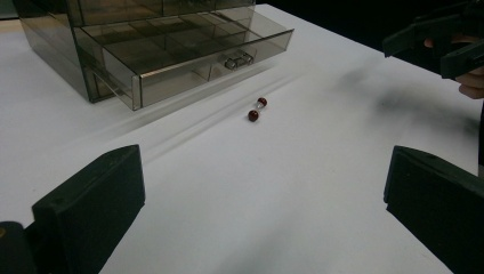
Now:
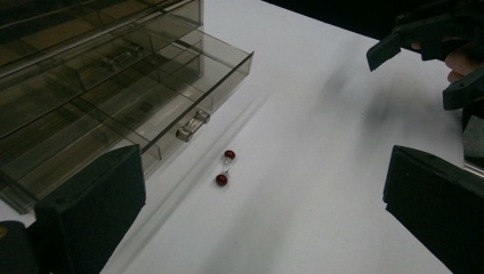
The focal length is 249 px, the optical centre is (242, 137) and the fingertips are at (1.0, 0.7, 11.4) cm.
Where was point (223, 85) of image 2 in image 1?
[266, 42]
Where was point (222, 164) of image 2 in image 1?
[254, 107]
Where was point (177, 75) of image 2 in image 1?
[225, 40]
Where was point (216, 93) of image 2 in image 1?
[260, 47]
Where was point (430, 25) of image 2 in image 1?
[442, 22]
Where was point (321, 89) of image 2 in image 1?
[341, 79]
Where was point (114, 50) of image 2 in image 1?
out of view
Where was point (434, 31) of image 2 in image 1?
[445, 28]
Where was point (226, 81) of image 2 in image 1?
[269, 41]
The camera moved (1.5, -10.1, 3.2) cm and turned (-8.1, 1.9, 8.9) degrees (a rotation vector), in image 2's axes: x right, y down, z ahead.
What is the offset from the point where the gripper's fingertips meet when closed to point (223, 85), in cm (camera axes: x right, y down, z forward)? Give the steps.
In image 1: (266, 42)
Lens distortion: small
With the camera's turn undone = (266, 42) rotated by (8.1, -1.9, -8.9) degrees = (240, -3)
Disparity in y = -3 - 85 = -88 px
Pixels from centre = -3 - 137 = -140 px
Depth = (focal length * move down - pixels from centre * move ahead) / disparity = (249 * (-10.1) - (-140) * 3.2) / (-88) = (-2514.9 - (-448)) / (-88) = -2066.9 / (-88) = 23.5 cm
Right of the camera = (x - centre x) * depth / focal length = (223 - 242) * 23.5 / 249 = -1.8 cm
Down from the camera = (y - centre y) * depth / focal length = (85 - 137) * 23.5 / 249 = -4.9 cm
From the fingertips = (right, down, depth) - fingertips = (-1.8, -4.9, 23.5) - (1.0, 0.7, 11.4) = (-2.8, -5.6, 12.1) cm
Between the fingers? no
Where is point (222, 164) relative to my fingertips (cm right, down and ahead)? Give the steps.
In image 1: (254, 107)
Lens distortion: small
With the camera's turn undone = (254, 107) rotated by (8.1, -1.9, -8.9) degrees = (238, 70)
Disparity in y = 70 - 164 = -94 px
Pixels from centre = 70 - 137 = -67 px
Depth = (focal length * move down - pixels from centre * move ahead) / disparity = (249 * (-10.1) - (-67) * 3.2) / (-94) = (-2514.9 - (-214.4)) / (-94) = -2300.5 / (-94) = 24.5 cm
Right of the camera = (x - centre x) * depth / focal length = (222 - 242) * 24.5 / 249 = -2.0 cm
Down from the camera = (y - centre y) * depth / focal length = (164 - 137) * 24.5 / 249 = 2.7 cm
From the fingertips = (right, down, depth) - fingertips = (-2.0, 2.7, 24.5) - (1.0, 0.7, 11.4) = (-3.0, 2.0, 13.1) cm
Between the fingers? no
